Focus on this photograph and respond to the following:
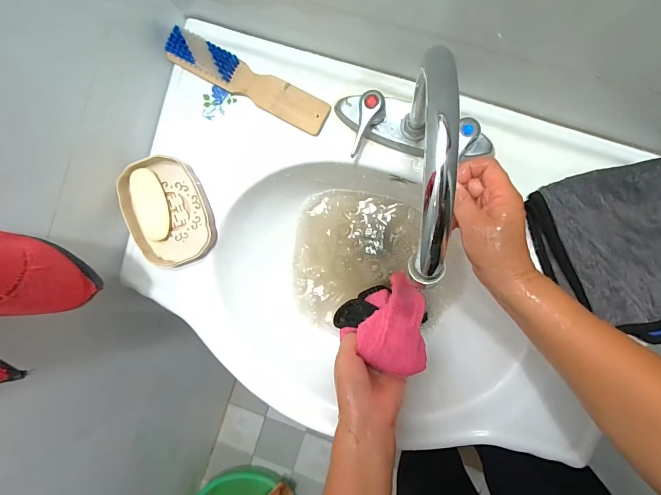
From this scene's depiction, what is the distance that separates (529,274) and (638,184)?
0.529 ft

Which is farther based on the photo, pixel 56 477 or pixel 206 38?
pixel 56 477

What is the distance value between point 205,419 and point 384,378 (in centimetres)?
99.9

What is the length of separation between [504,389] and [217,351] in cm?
35.6

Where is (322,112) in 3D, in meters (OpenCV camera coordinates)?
(-0.010, -0.159, 0.420)

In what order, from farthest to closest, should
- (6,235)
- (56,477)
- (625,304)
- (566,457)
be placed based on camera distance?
(56,477), (566,457), (625,304), (6,235)

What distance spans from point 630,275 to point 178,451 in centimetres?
121.3

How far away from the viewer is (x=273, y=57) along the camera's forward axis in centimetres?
43.1

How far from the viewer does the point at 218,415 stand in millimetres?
1239

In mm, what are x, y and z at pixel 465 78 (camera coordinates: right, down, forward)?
(147, -183, 390)

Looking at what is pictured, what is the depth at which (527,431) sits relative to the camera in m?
0.414

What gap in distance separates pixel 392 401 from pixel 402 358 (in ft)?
0.150

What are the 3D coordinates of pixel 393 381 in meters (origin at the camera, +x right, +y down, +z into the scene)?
(0.069, 0.147, 0.393)

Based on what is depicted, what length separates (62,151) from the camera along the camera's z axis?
1.231ft

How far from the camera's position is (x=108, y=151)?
1.399ft

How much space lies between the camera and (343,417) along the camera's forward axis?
1.196ft

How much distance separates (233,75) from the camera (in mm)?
429

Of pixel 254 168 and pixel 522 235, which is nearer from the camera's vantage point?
pixel 522 235

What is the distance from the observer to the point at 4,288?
0.823 feet

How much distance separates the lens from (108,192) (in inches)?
17.18

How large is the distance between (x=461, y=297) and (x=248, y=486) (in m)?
1.238

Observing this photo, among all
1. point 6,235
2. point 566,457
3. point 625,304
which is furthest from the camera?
point 566,457

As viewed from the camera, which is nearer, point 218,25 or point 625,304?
point 625,304
